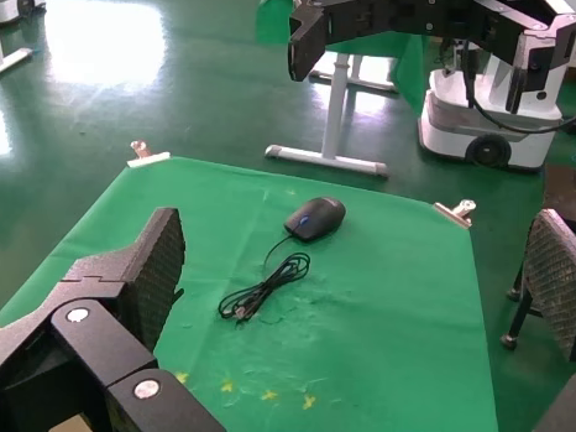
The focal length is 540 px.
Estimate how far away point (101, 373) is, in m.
0.089
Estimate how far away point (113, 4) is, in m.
3.789
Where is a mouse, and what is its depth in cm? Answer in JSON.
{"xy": [315, 218], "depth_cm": 82.8}
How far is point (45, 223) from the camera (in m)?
1.776
